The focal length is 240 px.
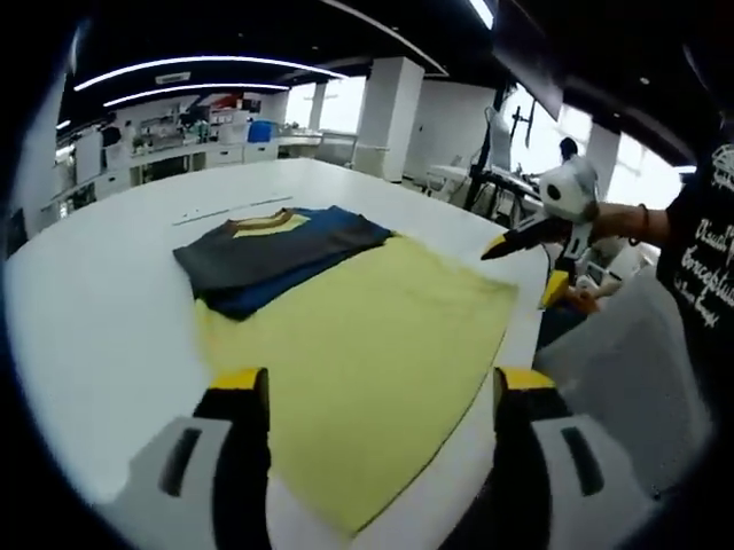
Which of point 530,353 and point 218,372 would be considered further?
point 530,353

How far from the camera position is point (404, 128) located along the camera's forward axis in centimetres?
416.0

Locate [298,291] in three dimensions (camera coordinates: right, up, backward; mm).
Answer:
(-91, -26, -265)

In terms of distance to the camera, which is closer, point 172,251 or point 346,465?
point 346,465

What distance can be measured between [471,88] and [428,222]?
525.8 cm

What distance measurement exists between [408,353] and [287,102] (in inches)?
314.65

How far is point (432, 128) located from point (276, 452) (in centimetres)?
563.5

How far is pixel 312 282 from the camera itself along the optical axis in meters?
0.284

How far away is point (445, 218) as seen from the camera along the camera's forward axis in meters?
0.609

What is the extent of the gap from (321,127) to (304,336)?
6.933 metres

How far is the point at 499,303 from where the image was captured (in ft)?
1.027

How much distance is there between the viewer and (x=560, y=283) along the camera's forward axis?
0.211m

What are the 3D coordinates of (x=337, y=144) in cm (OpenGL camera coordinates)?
(-47.6, 146.4, -255.8)

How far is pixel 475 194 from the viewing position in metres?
0.921

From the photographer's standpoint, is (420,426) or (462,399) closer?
(420,426)

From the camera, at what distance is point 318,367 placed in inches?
7.37

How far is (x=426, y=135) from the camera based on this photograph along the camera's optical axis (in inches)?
185.92

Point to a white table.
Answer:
[103, 309]

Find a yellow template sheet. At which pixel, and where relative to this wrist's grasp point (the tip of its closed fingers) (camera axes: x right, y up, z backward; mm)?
(367, 344), offset (-7, -20, -95)
